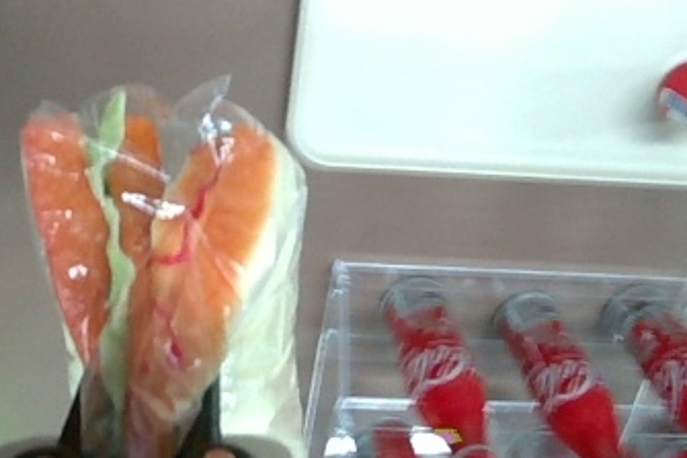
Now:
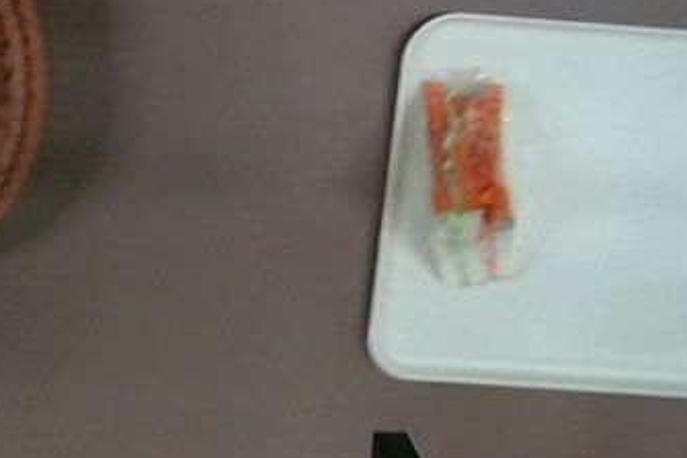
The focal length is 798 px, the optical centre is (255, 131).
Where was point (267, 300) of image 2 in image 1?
[186, 90]
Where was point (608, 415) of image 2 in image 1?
[518, 201]
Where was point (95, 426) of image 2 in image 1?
[16, 220]
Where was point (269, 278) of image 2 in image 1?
[188, 66]
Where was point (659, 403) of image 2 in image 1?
[566, 189]
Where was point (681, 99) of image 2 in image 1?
out of view
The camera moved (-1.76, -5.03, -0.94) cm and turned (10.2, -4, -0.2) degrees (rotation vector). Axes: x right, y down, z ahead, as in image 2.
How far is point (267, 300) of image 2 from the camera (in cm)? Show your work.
Match in image 1: (186, 90)
Lens distortion: small
Without the rotation = (186, 90) rotated by (-10.2, 4, 0.2) degrees = (242, 232)
Disparity in y = 232 - 300 = -68 px
Pixels from centre = 232 - 131 = 101 px
Depth = (focal length * move down - pixels from centre * move ahead) / disparity = (798 * (-5.03) - 101 * (-0.94)) / (-68) = (-4013.94 - (-94.94)) / (-68) = -3919 / (-68) = 57.6 cm
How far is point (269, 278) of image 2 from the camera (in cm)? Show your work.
Match in image 1: (188, 66)
Lens distortion: small
Without the rotation = (188, 66) rotated by (-10.2, 4, 0.2) degrees = (244, 208)
Disparity in y = 208 - 278 = -70 px
Pixels from centre = 208 - 131 = 77 px
Depth = (focal length * move down - pixels from centre * move ahead) / disparity = (798 * (-5.03) - 77 * (-0.94)) / (-70) = (-4013.94 - (-72.38)) / (-70) = -3941.56 / (-70) = 56.3 cm
